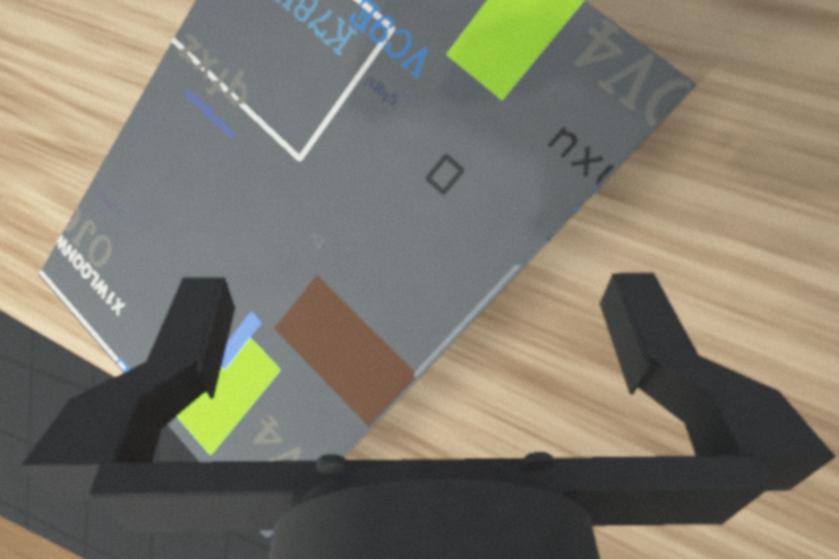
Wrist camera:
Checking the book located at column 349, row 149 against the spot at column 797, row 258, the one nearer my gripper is the book located at column 349, row 149.
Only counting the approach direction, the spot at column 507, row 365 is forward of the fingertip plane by 1.3cm.
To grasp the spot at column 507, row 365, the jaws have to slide right.
